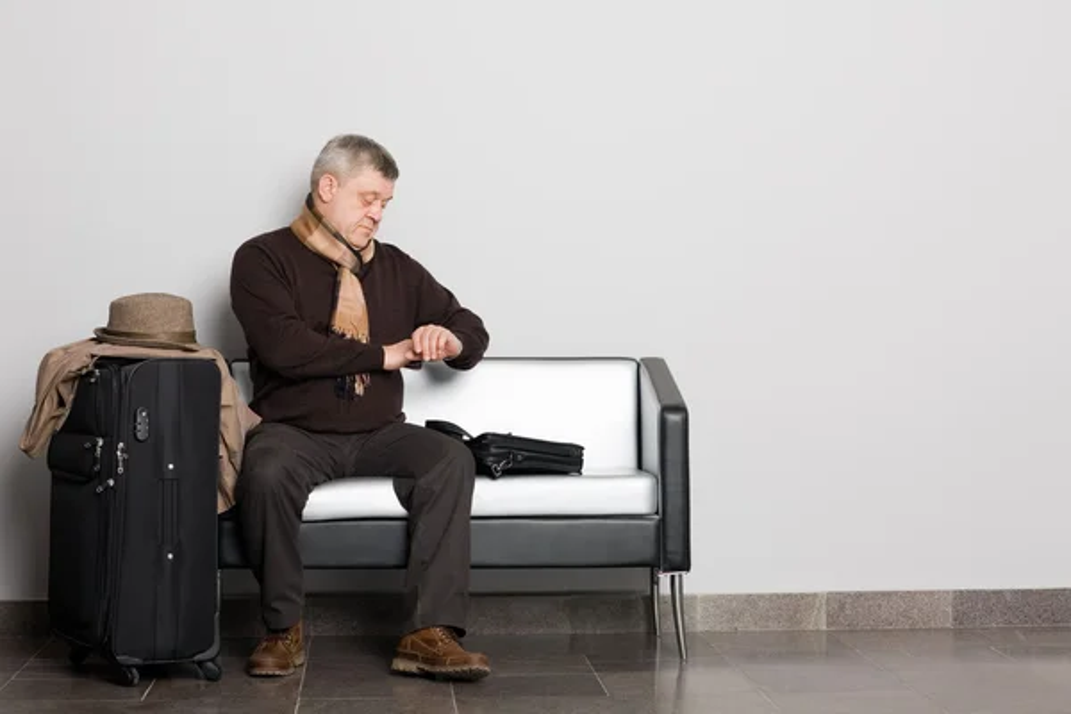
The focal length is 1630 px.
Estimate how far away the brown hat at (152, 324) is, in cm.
370.3
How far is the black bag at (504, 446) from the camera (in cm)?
385.4
